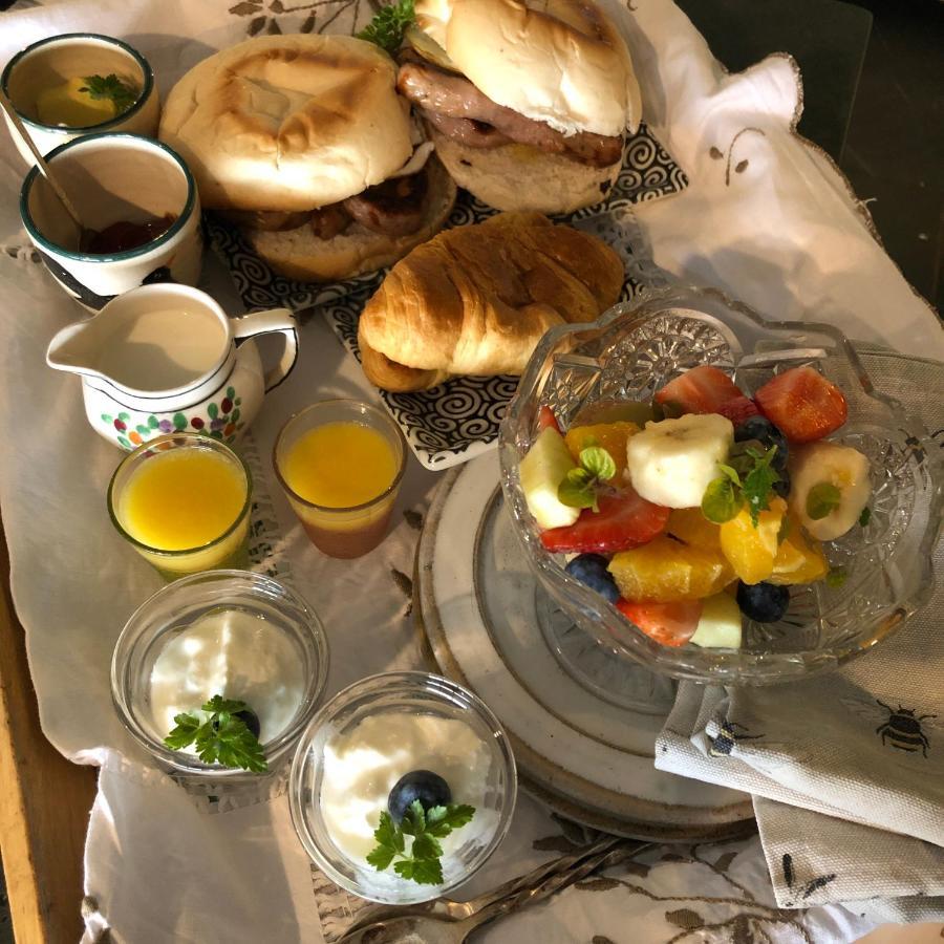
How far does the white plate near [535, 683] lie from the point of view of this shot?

From the lens, the white plate near [535, 683] is about 54 cm away.

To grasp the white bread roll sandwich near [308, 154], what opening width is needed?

The physical width of the white bread roll sandwich near [308, 154] comes out to 10 cm.

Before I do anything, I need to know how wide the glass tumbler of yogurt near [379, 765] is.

To grasp the glass tumbler of yogurt near [379, 765], the gripper must open about 8 cm.

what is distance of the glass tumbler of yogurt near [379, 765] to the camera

The picture puts the glass tumbler of yogurt near [379, 765] at a depth of 50 cm.

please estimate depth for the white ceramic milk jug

The distance from the camera to the white ceramic milk jug is 57 cm.

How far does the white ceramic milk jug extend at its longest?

Judging from the image, the white ceramic milk jug is about 10 cm long.

